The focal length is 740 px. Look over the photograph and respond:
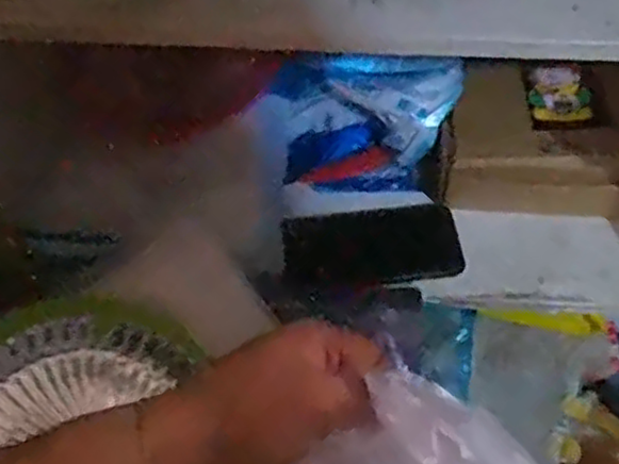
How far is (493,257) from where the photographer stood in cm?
73.0

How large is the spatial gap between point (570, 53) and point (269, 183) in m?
0.345

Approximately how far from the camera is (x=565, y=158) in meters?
0.674

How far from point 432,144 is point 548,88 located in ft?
0.415

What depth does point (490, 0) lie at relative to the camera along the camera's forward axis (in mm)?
462

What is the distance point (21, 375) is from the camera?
53.3 cm

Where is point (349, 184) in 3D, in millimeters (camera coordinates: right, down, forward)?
(41, -50, 744)

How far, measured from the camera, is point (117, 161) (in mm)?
654

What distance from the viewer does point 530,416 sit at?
2.849 ft

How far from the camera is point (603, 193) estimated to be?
2.226ft

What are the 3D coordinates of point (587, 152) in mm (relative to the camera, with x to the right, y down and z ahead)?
(258, -75, 675)

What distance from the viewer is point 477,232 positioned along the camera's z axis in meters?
0.728

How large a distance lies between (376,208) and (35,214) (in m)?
0.318

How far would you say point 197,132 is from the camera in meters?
0.694

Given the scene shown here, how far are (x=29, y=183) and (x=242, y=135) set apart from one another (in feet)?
0.646

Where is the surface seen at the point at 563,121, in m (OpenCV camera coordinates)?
(0.244, -0.107, 0.697)
